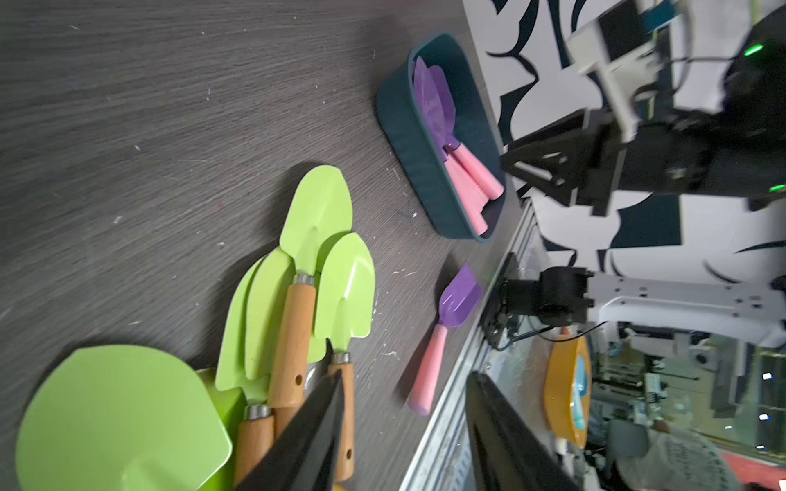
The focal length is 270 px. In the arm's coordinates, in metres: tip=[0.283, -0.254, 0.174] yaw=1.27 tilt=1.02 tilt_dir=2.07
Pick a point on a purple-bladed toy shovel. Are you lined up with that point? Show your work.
Purple-bladed toy shovel: pixel (462, 293)
Spot straight below the gripper: (248, 344)
Gap right in the picture ≈ 0.299 m
Gap up in the picture ≈ 0.030 m
Picture right, in the arm's axes = (cos(yaw), sin(yaw)) = (cos(1.27), sin(1.27)) = (0.296, 0.955)
Picture up, in the arm's axes = (-sin(yaw), cos(yaw)) = (-0.955, 0.296)
Move = gap right × picture right + gap up × picture up = 0.299 × (0.296, 0.955) + 0.030 × (-0.955, 0.296) = (0.060, 0.294) m
Target = tip + move = (0.283, -0.254) + (0.060, 0.294) = (0.343, 0.040) m
Distance to move = √(0.060² + 0.294²) = 0.300 m
Lined up (within 0.02 m)? 0.300 ≥ 0.02, so no
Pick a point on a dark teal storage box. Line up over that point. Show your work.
Dark teal storage box: pixel (399, 116)
Spot straight below the gripper: (248, 344)
Gap right in the picture ≈ 0.123 m
Gap up in the picture ≈ 0.206 m
Picture right, in the arm's axes = (cos(yaw), sin(yaw)) = (cos(1.27), sin(1.27)) = (0.296, 0.955)
Picture up, in the arm's axes = (-sin(yaw), cos(yaw)) = (-0.955, 0.296)
Move = gap right × picture right + gap up × picture up = 0.123 × (0.296, 0.955) + 0.206 × (-0.955, 0.296) = (-0.160, 0.178) m
Target = tip + move = (0.283, -0.254) + (-0.160, 0.178) = (0.123, -0.076) m
Distance to move = √((-0.160)² + 0.178²) = 0.239 m
Lined up to begin with (within 0.02 m)? 0.239 ≥ 0.02, so no
